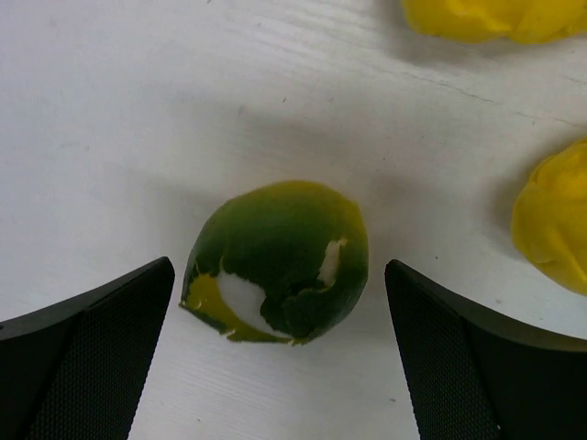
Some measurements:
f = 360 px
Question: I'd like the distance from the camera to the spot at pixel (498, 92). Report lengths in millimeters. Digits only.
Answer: 134

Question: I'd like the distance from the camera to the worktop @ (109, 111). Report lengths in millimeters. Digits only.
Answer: 165

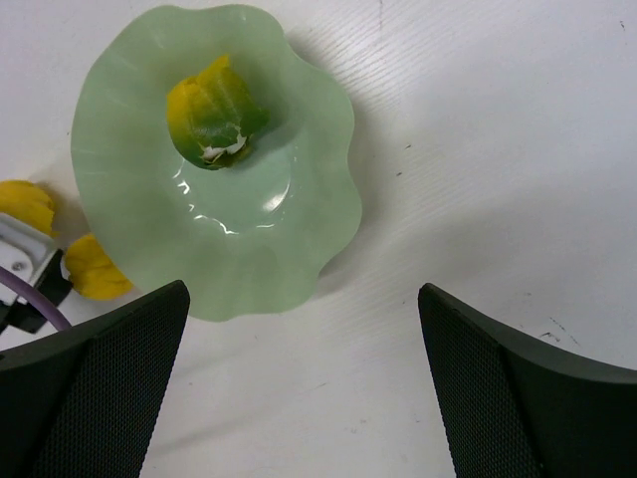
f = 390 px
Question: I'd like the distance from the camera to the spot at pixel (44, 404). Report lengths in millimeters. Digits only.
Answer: 73

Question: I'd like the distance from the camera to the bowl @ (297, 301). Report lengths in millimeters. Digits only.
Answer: 291

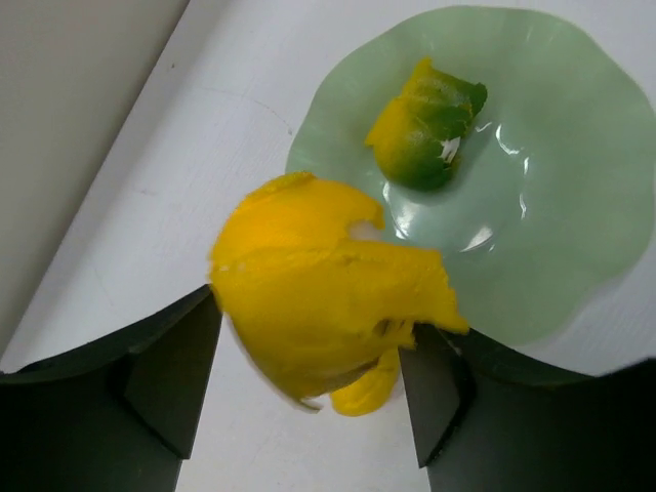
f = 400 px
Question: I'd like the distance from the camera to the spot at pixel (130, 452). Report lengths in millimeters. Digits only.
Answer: 81

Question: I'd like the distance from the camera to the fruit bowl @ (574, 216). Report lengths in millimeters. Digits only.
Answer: 258

